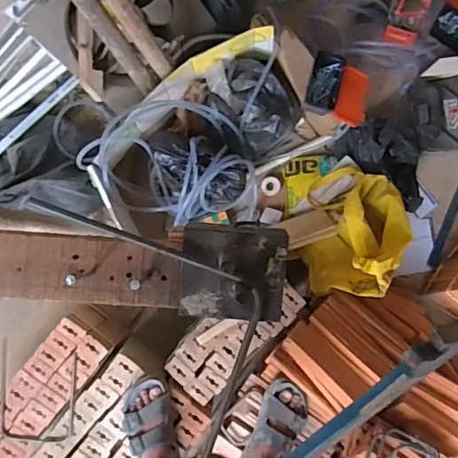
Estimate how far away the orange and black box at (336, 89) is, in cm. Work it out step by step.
Opposite edges: (332, 54), (316, 113)
True size ≈ 15.2 cm
Size in pixels = sqrt((332 - 316)^2 + (113 - 54)^2) = 61 px
Focal length ≈ 500 px
Distance = focal length * true size / size in pixels = 500 * 15.2 / 61 = 124.6 cm
